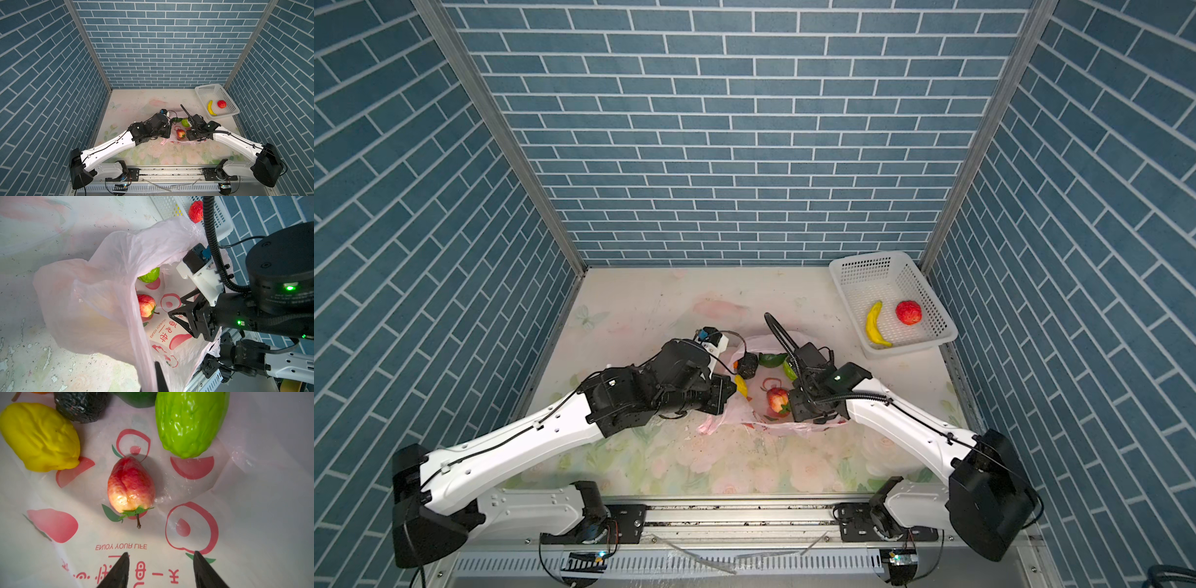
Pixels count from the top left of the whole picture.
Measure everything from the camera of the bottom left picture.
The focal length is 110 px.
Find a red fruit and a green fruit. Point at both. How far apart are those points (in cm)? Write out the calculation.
Red fruit: pixel (130, 484), depth ~ 12.7 cm
Green fruit: pixel (190, 424), depth ~ 9.5 cm
Offset across the image ~ 7.5 cm
Depth offset = 12.7 - 9.5 = 3.2 cm
Straight-line distance = sqrt(offset across the image**2 + depth offset**2) = sqrt(7.5**2 + 3.2**2) = 8.2 cm
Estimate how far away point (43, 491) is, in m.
0.178
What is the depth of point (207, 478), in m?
0.160
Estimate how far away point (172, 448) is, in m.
0.114
